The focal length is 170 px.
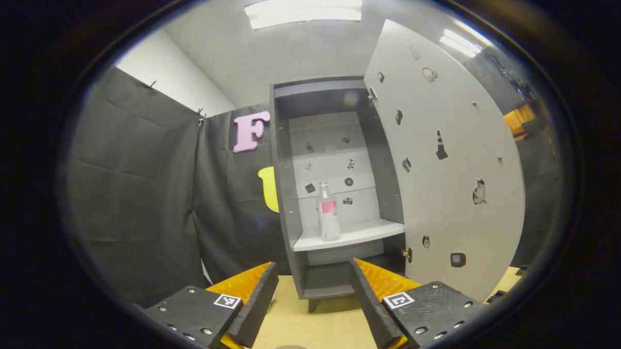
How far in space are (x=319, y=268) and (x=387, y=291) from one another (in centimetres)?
64.3

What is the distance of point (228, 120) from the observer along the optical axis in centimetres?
113.6

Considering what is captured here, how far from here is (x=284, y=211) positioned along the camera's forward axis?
0.44m

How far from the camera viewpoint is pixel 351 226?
62.7cm

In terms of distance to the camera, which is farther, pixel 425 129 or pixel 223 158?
pixel 223 158

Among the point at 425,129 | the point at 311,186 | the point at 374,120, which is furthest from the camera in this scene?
the point at 311,186

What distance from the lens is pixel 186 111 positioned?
3.261ft

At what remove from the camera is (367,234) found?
461 millimetres

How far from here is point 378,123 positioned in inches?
21.66

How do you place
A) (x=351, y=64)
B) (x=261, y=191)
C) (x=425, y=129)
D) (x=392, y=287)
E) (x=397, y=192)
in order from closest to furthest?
(x=392, y=287) → (x=425, y=129) → (x=397, y=192) → (x=261, y=191) → (x=351, y=64)

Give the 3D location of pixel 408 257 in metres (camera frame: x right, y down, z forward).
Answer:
(0.292, 0.278, 0.367)

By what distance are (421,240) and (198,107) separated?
94.11 inches

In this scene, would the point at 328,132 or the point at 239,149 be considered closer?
the point at 328,132

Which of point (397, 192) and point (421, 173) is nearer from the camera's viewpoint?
point (421, 173)

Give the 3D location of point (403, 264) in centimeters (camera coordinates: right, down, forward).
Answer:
(31.6, 34.4, 41.9)

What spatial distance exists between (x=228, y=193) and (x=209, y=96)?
1951 millimetres

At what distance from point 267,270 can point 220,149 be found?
1.14 meters

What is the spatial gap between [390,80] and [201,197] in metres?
1.21

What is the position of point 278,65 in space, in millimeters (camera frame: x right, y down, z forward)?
(-471, -1806, 1879)

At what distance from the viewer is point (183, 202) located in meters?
0.82

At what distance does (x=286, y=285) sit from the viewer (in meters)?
0.68

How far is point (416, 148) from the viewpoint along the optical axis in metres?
0.33

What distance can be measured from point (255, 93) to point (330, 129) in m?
2.37
